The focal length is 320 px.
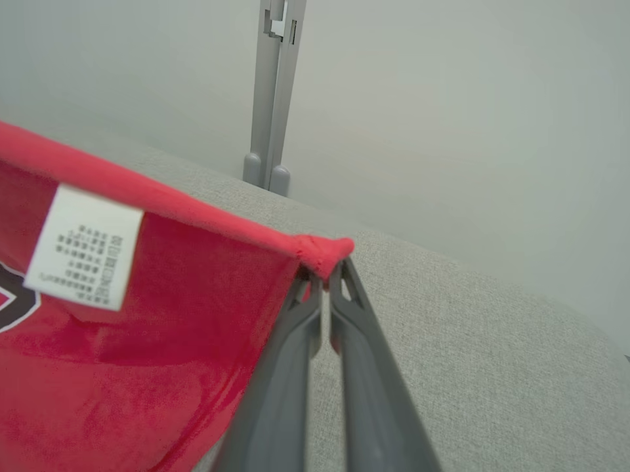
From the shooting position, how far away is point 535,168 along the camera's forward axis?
54.1 cm

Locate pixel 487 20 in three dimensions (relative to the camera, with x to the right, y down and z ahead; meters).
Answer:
(0.244, -0.304, 0.448)

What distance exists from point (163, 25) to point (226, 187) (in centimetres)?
44.0

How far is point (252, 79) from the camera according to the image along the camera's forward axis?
60.7cm

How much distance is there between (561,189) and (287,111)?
1.645 feet

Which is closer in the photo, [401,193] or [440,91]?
[440,91]

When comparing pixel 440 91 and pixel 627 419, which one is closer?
pixel 627 419

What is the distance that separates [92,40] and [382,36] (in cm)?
59.6

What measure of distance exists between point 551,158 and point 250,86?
543 millimetres

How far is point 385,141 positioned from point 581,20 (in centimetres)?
31.1

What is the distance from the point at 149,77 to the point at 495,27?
0.639 meters

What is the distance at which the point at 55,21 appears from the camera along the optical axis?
0.652m

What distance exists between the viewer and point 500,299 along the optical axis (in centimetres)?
33.8

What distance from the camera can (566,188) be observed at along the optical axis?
54.5cm

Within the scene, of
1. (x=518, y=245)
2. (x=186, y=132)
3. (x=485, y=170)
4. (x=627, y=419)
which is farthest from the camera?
(x=186, y=132)

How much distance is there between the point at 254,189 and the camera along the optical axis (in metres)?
0.397

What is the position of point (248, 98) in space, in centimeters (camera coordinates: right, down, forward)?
(-12.9, -26.9, 63.1)

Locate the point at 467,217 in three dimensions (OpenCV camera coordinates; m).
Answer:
(0.296, -0.034, 0.629)

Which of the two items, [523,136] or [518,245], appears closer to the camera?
[523,136]

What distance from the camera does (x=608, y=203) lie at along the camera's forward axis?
538 mm

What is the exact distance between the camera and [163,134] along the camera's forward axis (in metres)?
0.740

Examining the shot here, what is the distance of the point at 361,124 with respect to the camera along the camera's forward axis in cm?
58.6

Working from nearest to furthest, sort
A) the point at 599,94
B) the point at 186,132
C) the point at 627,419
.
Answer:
1. the point at 627,419
2. the point at 599,94
3. the point at 186,132
